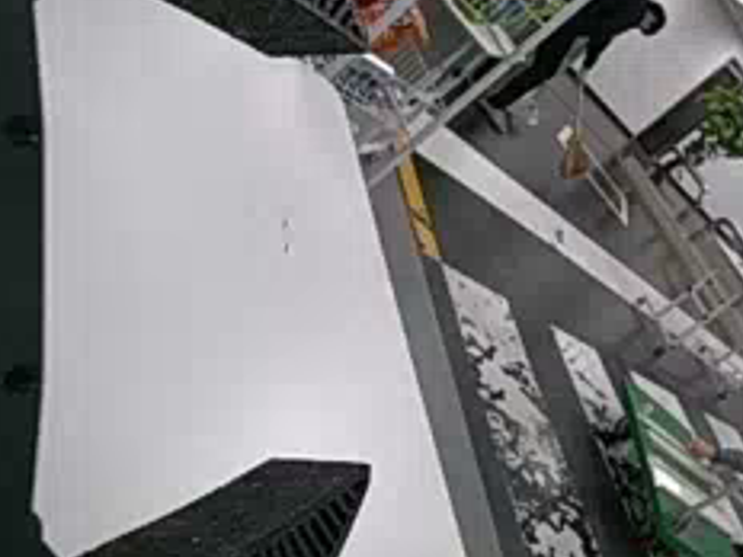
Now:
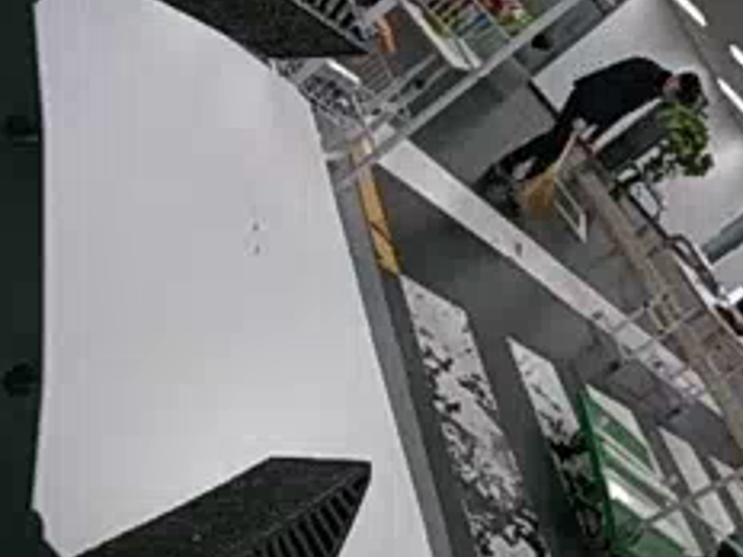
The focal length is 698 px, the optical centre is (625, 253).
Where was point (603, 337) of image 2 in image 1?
[647, 323]
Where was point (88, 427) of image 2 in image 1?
[109, 436]
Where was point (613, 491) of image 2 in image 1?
[658, 478]
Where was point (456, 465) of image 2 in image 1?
[501, 453]
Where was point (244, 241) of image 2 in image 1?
[274, 239]
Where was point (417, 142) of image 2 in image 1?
[455, 129]
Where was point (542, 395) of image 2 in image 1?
[587, 382]
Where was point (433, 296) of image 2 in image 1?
[475, 284]
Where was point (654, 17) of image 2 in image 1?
out of view
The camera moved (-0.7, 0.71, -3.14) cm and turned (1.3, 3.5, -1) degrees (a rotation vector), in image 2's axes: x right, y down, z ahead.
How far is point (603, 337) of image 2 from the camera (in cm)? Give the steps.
Match in image 1: (647, 323)
Lens distortion: small
Without the rotation = (647, 323) rotated by (-1.3, -3.5, 1) degrees = (603, 339)
Disparity in y = 339 − 337 = 2 px, too small to triangulate
Depth ≈ 488.9 cm
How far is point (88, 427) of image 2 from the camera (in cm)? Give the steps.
Match in image 1: (109, 436)
Lens distortion: too large to triangulate
Depth ≈ 42.0 cm
